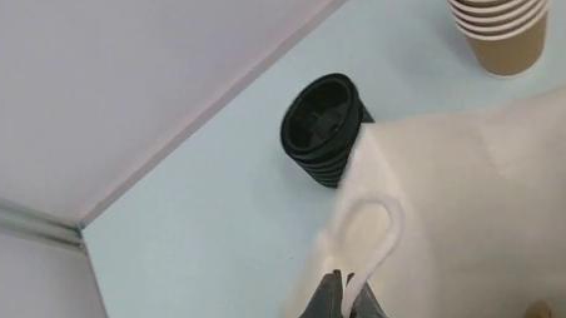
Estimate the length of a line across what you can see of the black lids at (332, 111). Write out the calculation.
Actual size ≈ 9.2 cm
Edge pixels: (301, 166), (350, 80)
Size in pixels = √((350 − 301)² + (166 − 80)²) = 99 px
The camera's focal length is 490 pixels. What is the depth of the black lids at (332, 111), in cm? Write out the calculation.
Depth = focal length × actual size ÷ size in pixels = 490 × 9.2 ÷ 99 = 45.5 cm
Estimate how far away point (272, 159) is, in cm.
58.6
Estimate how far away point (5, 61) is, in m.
0.493
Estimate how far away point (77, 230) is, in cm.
69.8
